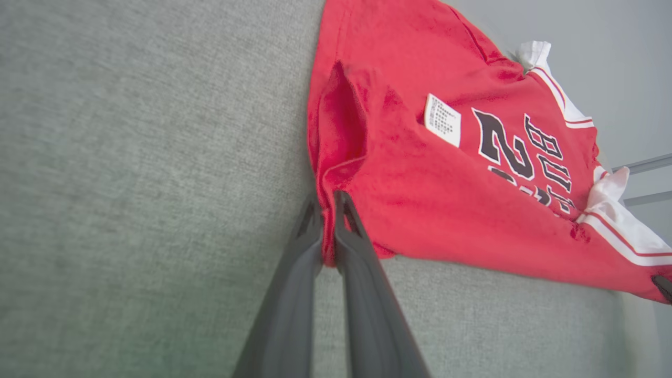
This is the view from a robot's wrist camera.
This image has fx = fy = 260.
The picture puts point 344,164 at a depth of 0.108 m.
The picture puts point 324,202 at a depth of 0.101 m.
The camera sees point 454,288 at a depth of 0.143 m.
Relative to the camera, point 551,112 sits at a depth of 0.277 m.
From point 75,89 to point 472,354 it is 0.220 m.
